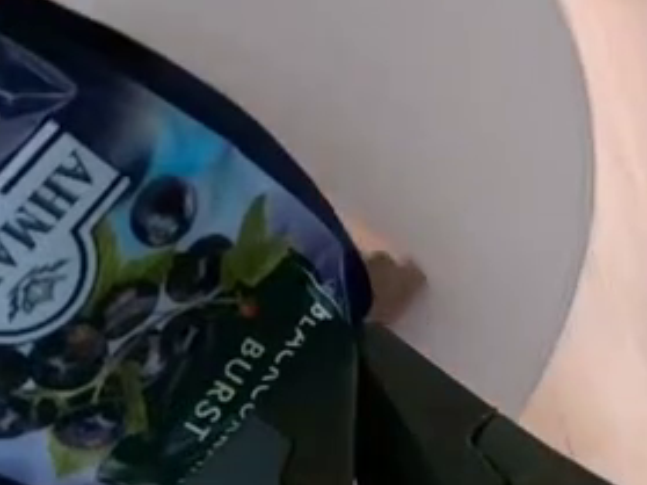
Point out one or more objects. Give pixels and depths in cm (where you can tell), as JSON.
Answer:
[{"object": "dark navy tea packet", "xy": [59, 307]}, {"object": "round grey mat", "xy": [346, 38], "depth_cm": 34.0}]

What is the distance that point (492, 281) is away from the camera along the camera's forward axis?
302mm

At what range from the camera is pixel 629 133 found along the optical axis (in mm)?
301

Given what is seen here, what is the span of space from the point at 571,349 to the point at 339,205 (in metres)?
0.110

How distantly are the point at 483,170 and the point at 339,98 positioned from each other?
7.2cm

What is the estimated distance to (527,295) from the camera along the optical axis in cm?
29.7

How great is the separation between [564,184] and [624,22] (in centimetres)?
7.3

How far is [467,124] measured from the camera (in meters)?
0.318

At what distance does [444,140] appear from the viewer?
31.9 cm

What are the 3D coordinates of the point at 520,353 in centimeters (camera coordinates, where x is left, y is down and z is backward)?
(-7.5, 4.3, -29.4)

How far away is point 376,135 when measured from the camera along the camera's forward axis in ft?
1.073

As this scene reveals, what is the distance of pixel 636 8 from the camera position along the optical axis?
0.310 m

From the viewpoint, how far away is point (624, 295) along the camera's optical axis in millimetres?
290

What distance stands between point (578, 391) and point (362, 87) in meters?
0.154

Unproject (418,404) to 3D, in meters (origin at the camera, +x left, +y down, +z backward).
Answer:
(-0.010, 0.016, -0.077)
